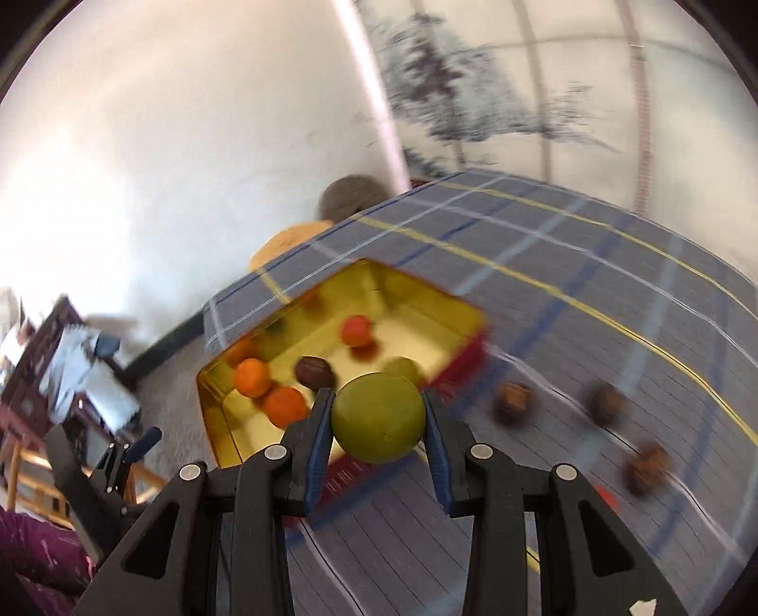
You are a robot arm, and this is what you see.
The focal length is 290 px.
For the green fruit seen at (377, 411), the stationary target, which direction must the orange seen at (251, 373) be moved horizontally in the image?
right

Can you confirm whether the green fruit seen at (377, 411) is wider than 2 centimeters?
yes

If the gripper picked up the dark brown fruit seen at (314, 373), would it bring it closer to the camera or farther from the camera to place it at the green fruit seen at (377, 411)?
closer

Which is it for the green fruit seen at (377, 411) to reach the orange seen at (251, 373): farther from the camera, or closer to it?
farther

